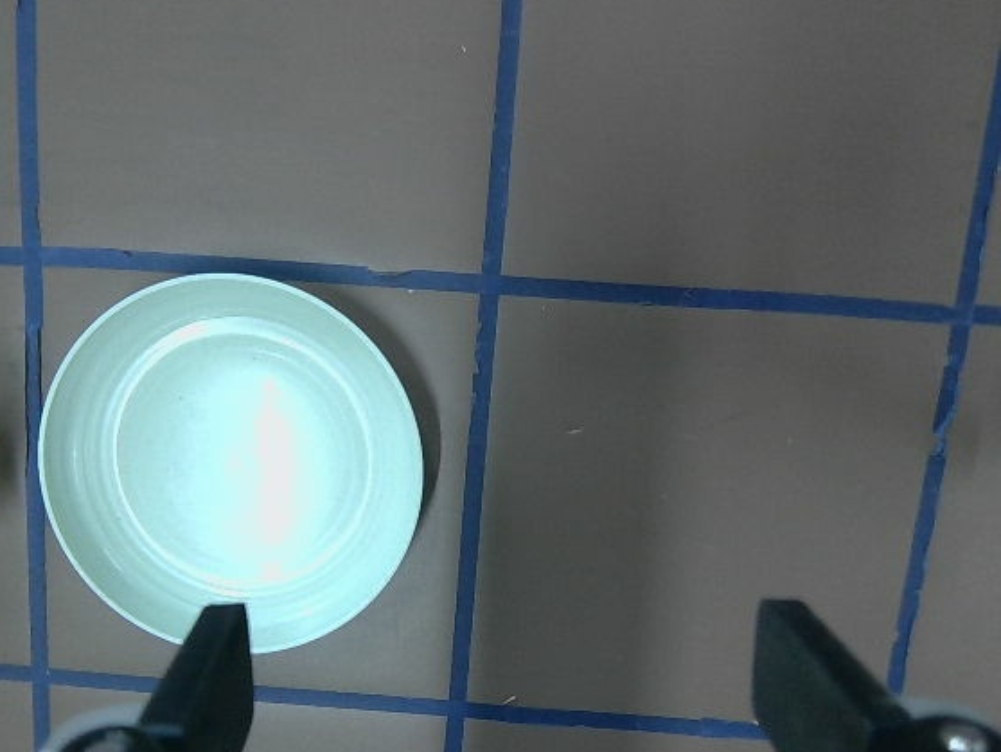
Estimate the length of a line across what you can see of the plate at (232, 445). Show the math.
True span ≈ 19.4 cm
Edges: (40, 463), (421, 463)
Span in pixels = 421 - 40 = 381 px
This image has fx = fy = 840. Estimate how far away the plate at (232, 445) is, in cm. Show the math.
Depth = focal length · true span / span in pixels = 840 · 19.4 / 381 = 42.8 cm
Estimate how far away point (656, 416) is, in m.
0.437
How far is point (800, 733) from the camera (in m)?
0.127
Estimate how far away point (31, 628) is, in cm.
47.4
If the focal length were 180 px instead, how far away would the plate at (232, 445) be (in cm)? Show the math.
Depth = focal length · true span / span in pixels = 180 · 19.4 / 381 = 9.2 cm
